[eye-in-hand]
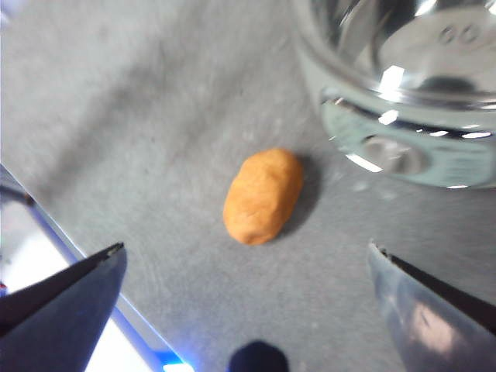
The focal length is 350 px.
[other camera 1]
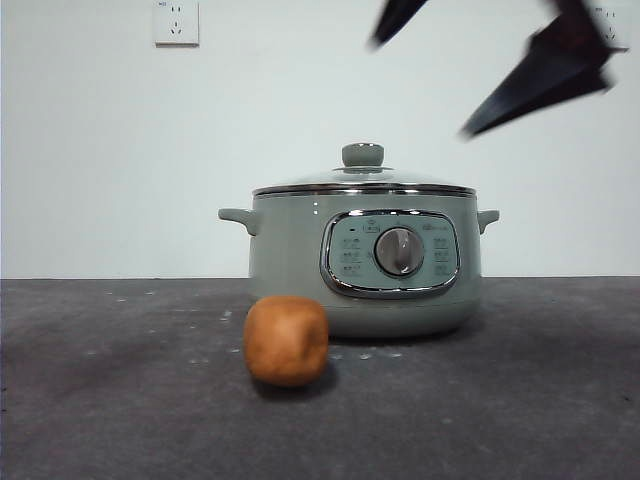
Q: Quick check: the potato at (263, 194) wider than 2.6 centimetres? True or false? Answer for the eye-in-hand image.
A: True.
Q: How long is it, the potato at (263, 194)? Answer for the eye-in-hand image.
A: 8.9 centimetres.
